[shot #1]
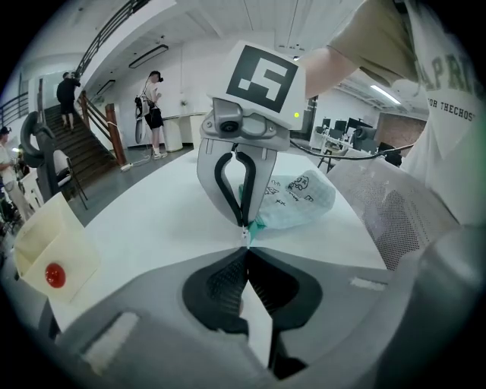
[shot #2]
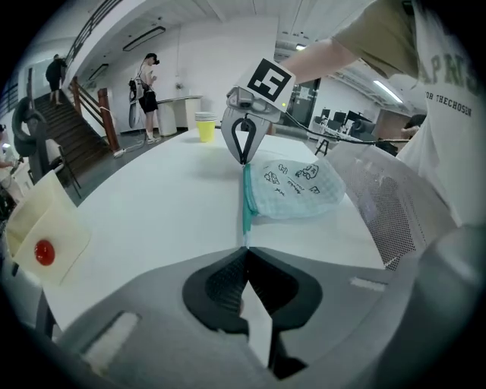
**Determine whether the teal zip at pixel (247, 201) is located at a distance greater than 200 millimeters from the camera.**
no

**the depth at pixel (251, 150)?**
approximately 233 millimeters

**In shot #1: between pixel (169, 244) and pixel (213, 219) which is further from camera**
pixel (213, 219)

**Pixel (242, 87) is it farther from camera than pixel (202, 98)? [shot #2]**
no

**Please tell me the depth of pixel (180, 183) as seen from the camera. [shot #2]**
approximately 203 millimeters

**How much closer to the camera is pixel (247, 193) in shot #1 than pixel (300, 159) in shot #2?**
209 millimeters

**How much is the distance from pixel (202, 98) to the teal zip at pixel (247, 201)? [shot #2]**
approximately 2768 millimeters

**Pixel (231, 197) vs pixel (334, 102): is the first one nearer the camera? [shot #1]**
yes

